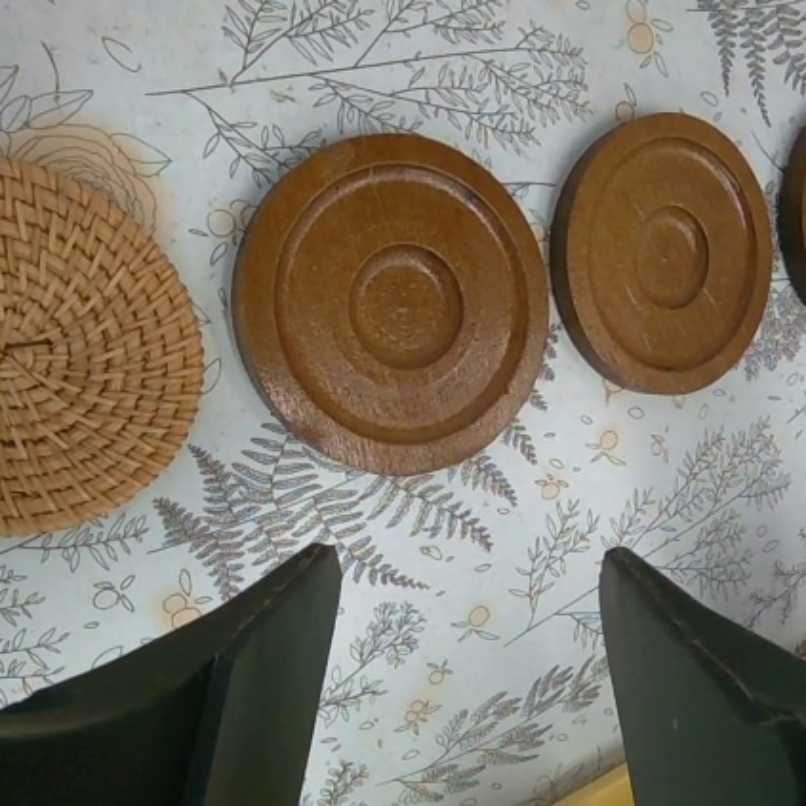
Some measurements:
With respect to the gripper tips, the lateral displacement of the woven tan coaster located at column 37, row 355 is 0.12 metres to the left.
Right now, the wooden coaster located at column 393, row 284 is 0.12 metres from the gripper tips.
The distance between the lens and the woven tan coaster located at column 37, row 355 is 0.20 metres.
